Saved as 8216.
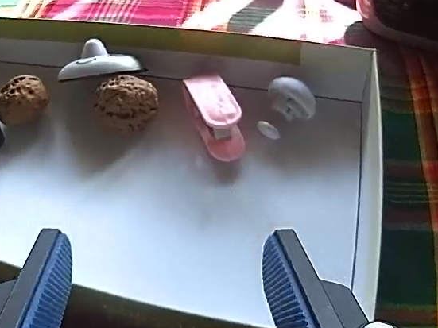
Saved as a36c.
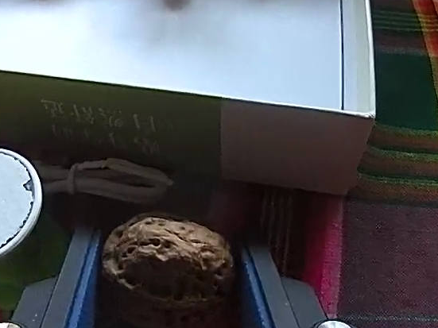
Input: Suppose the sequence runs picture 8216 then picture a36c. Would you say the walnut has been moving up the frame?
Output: no
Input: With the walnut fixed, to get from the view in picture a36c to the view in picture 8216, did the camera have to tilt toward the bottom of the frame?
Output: yes
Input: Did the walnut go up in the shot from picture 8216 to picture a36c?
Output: no
